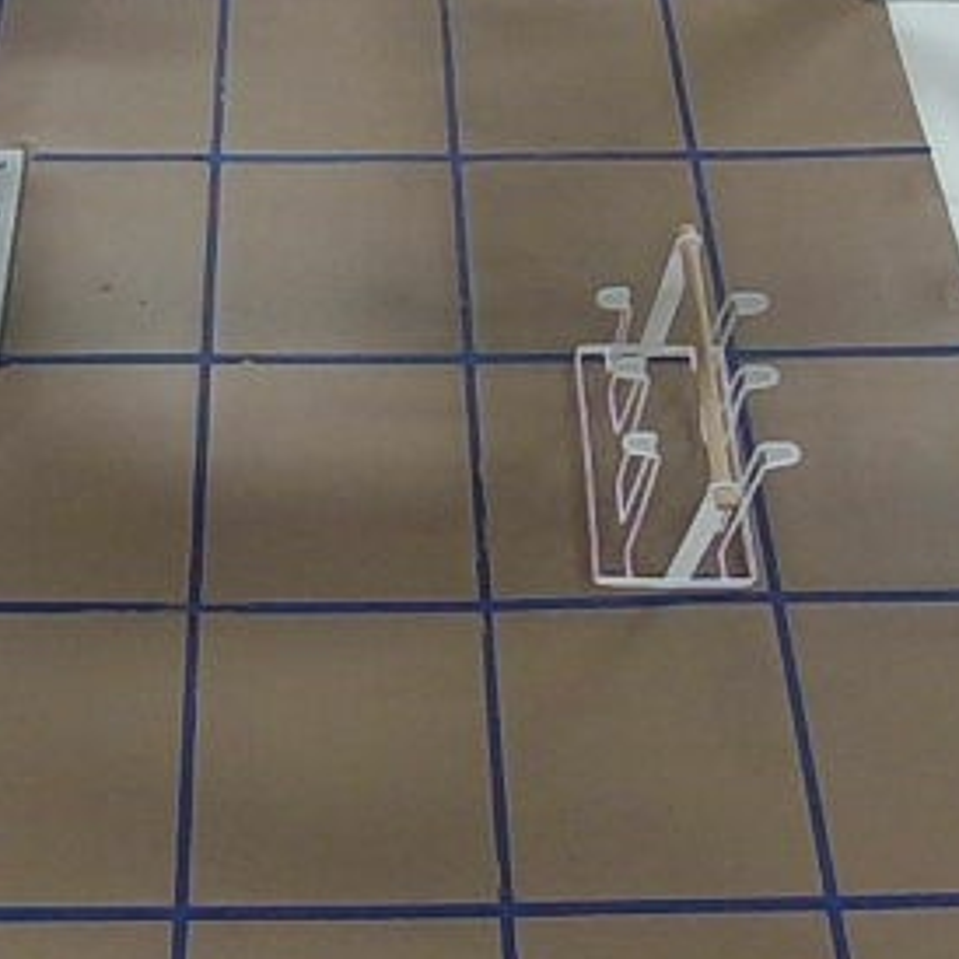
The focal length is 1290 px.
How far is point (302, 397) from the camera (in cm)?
116.2
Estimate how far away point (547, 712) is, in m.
1.014
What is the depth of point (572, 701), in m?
1.020
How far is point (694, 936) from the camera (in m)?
0.933
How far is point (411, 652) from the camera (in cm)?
104.1
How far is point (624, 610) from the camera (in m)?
1.056
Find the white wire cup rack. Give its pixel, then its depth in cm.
(673, 474), 111.3 cm
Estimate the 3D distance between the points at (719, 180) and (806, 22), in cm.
25.5
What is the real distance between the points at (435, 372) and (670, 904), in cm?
48.2
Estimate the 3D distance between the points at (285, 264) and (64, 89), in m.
0.323
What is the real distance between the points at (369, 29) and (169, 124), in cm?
24.6
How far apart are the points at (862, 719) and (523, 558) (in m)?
0.289
